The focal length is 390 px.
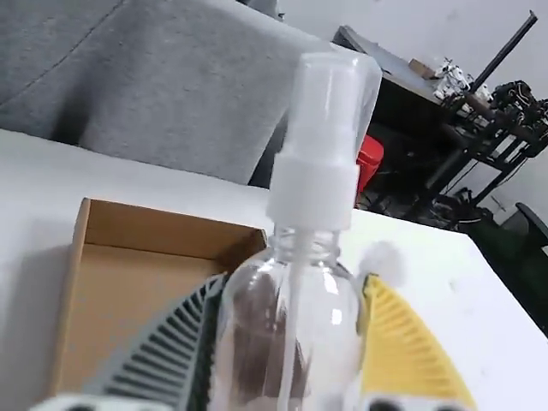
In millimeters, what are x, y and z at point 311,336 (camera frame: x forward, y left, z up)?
(87, -10, -30)

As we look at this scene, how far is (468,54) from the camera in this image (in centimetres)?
184.1

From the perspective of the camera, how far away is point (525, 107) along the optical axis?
3.838 feet

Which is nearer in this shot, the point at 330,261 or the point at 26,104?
the point at 330,261

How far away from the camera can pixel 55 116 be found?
1.315ft

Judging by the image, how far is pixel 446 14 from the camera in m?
1.794

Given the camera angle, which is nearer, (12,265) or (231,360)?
(231,360)

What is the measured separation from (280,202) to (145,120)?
36.1cm

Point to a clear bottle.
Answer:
[282,330]

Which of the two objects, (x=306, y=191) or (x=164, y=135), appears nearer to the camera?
(x=306, y=191)

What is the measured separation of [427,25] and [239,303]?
2.064m

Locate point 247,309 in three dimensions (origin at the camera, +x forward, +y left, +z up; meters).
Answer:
(0.092, 0.005, -0.025)

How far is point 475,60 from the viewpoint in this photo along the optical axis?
6.031ft

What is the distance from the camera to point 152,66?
37.9 cm

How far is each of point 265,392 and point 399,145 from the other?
5.033ft

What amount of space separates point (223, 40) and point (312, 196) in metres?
0.338

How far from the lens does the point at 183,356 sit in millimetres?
89

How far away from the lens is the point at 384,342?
8.8 centimetres
